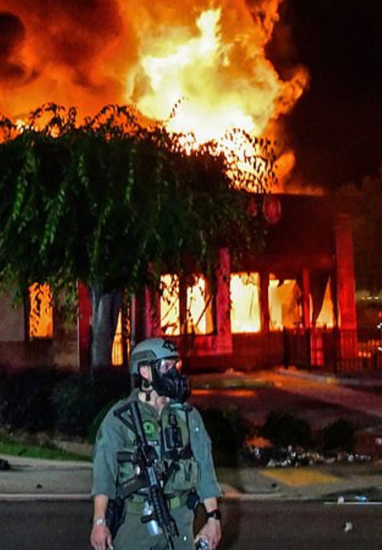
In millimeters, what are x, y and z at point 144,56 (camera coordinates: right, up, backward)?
(-1405, 6604, -38646)

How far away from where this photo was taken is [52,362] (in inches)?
1093

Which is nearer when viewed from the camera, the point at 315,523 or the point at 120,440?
the point at 120,440

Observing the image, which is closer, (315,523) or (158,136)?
(315,523)

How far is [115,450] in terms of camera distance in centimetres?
587

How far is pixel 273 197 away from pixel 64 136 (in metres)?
13.1

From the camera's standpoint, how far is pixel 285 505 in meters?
12.3

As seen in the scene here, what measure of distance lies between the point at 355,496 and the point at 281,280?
62.5ft

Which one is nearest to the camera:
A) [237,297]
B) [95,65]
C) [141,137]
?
[141,137]

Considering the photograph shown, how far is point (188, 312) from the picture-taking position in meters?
27.6

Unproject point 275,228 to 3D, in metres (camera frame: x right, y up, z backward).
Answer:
(1.99, 1.08, -30.42)

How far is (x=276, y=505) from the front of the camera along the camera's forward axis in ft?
40.3

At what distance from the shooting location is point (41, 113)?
1695 centimetres

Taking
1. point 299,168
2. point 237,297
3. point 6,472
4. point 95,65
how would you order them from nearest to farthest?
point 6,472, point 237,297, point 95,65, point 299,168

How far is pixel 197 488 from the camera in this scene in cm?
604

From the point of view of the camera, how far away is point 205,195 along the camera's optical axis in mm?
16698

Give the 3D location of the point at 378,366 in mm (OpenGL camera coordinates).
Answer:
(3999, -1953, -28011)

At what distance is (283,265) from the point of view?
3129cm

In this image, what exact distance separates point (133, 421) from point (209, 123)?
2996cm

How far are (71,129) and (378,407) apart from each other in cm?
800

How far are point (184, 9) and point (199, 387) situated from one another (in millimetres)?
15484

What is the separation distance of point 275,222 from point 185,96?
7.64 meters
